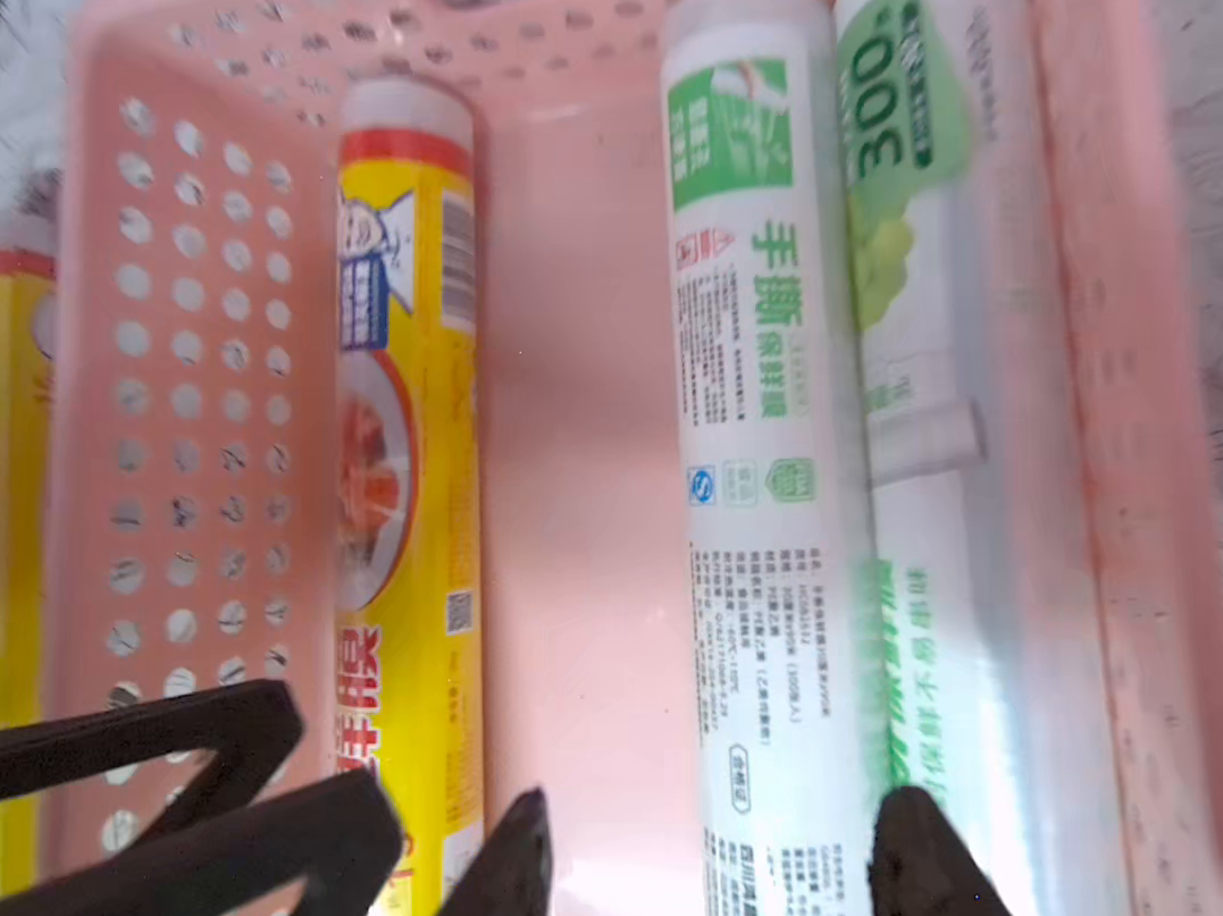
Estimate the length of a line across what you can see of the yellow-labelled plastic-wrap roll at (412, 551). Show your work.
True size ≈ 3.8 cm
Edge pixels: (340, 551), (478, 551)
Size in the image = 478 − 340 = 138 px
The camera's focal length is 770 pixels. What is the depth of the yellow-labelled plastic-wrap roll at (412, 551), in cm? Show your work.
Depth = focal length × true size ÷ size in the image = 770 × 3.8 ÷ 138 = 21.2 cm
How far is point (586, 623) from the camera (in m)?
0.236
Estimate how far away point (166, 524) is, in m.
0.208
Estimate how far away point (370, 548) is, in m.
0.218
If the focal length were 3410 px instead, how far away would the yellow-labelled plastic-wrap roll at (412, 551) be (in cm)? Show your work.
Depth = focal length × true size ÷ size in the image = 3410 × 3.8 ÷ 138 = 93.9 cm
